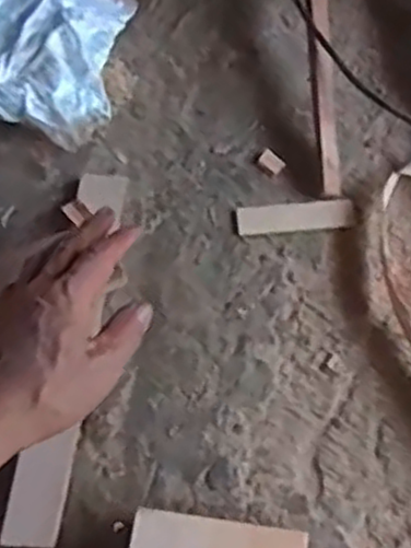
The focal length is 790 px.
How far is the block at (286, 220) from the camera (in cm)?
65.4
